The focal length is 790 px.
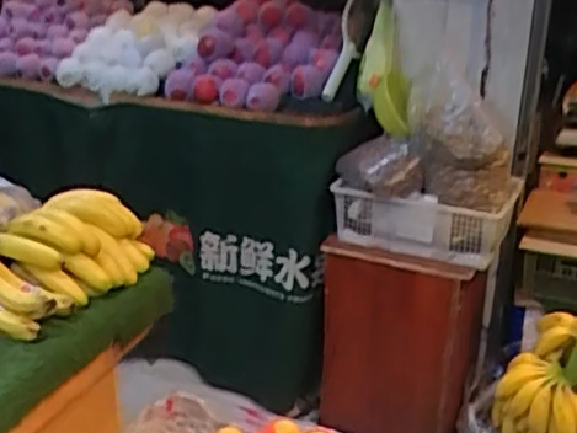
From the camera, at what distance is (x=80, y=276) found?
1.385 meters

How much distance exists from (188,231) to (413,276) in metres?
0.877

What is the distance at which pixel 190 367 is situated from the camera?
113.47 inches

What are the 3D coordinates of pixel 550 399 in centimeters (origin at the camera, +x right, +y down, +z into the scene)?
(65.0, 45.3, 194.3)

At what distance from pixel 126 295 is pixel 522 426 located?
1173 millimetres

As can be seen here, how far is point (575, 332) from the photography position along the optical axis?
1.997 meters

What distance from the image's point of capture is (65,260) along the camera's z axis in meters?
1.378

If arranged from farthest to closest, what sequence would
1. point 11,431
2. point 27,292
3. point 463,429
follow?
1. point 463,429
2. point 27,292
3. point 11,431

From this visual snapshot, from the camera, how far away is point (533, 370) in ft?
6.709

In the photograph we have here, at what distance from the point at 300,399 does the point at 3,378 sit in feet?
4.706

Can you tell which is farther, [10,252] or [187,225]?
[187,225]

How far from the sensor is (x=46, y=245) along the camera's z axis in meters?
1.379

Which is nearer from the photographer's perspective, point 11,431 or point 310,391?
point 11,431

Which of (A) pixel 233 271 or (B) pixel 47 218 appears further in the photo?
(A) pixel 233 271

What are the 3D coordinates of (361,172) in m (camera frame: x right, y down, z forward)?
(0.212, -0.127, 2.293)

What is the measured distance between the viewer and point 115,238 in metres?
1.525

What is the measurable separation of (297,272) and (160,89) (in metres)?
0.904

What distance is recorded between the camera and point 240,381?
2.709m

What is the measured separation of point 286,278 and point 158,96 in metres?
0.837

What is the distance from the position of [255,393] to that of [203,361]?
0.783 ft

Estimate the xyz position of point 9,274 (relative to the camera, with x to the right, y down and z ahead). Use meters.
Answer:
(-0.470, 0.098, 1.336)

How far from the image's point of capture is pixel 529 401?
1.997 m

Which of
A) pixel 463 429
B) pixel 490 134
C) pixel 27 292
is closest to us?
pixel 27 292
